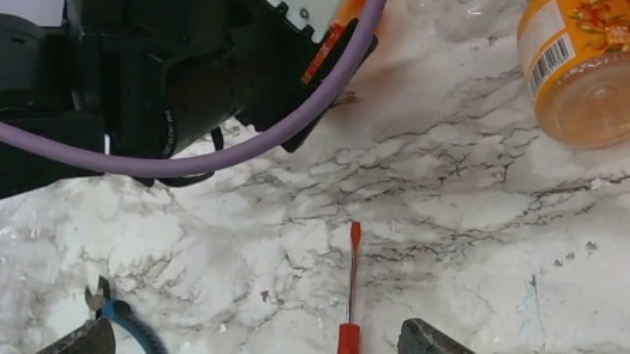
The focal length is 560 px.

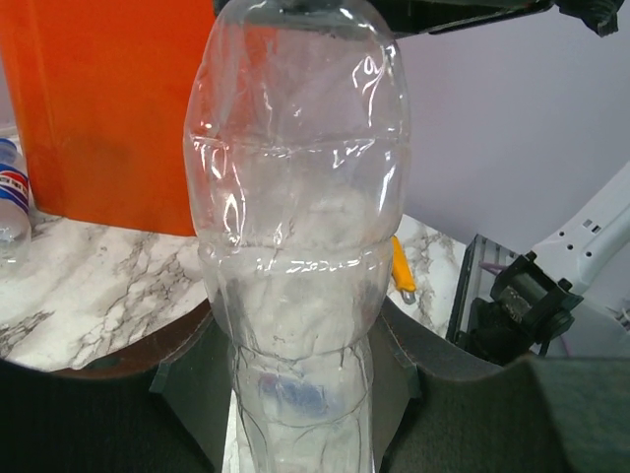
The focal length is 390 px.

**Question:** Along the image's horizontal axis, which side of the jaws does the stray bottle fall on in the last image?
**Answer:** left

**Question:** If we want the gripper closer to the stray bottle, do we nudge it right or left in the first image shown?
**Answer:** right

